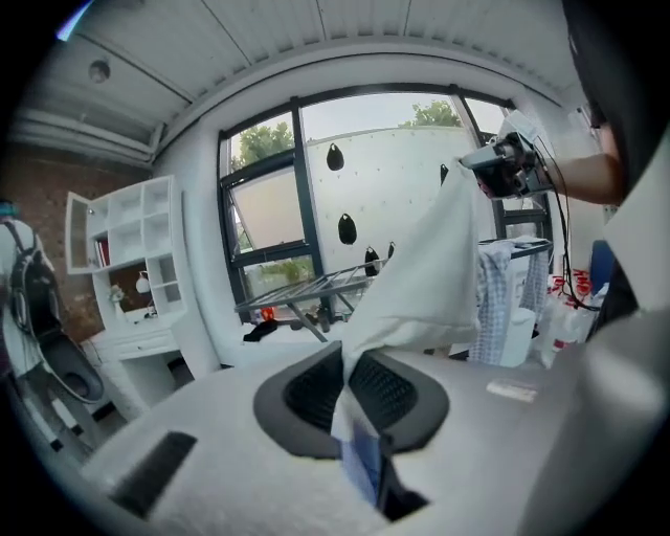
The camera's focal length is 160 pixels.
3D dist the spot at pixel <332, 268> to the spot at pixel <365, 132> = 1.27 m
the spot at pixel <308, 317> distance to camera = 1.33 m
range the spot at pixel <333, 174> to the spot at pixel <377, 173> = 0.37 m
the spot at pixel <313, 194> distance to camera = 1.29 m
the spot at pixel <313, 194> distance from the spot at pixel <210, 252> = 1.08 m
